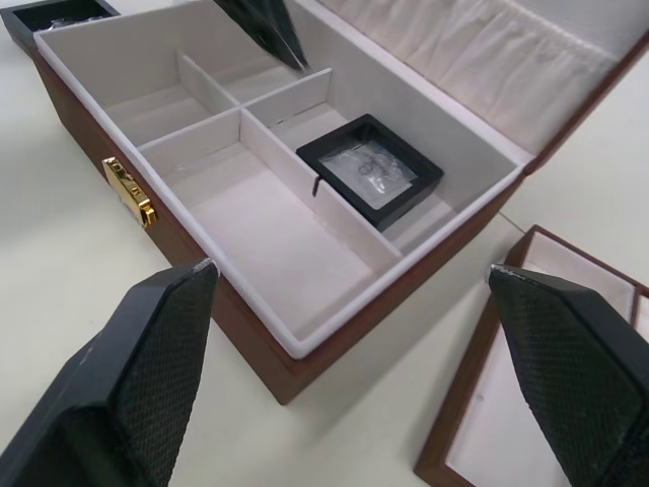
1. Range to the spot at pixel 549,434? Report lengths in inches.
3.1
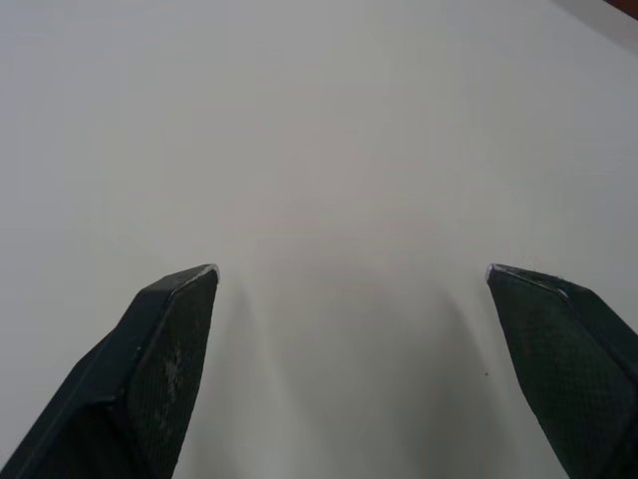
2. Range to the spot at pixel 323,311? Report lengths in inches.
5.1
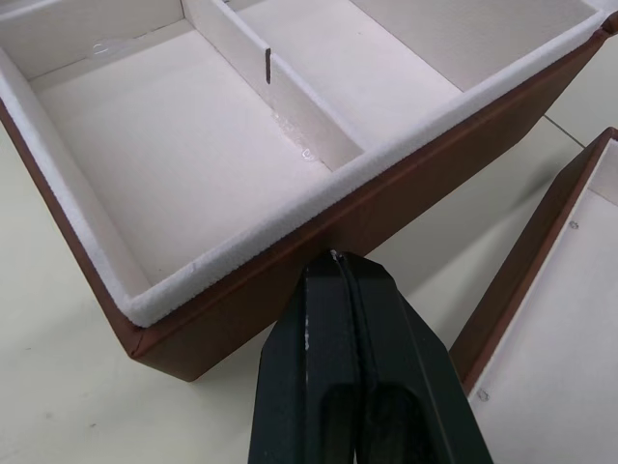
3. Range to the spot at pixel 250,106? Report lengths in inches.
6.5
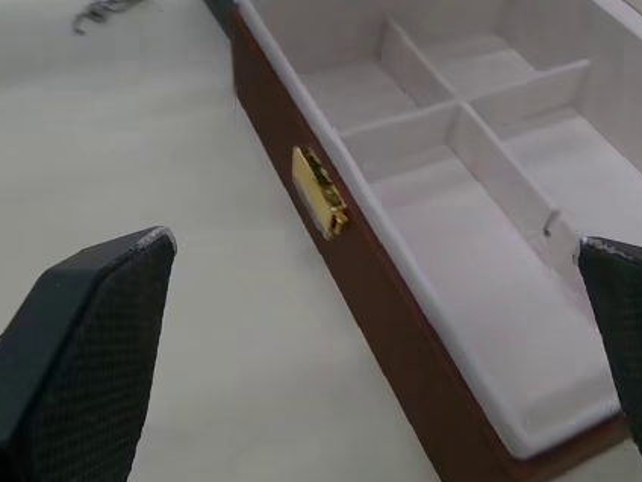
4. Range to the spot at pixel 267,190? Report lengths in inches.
10.5
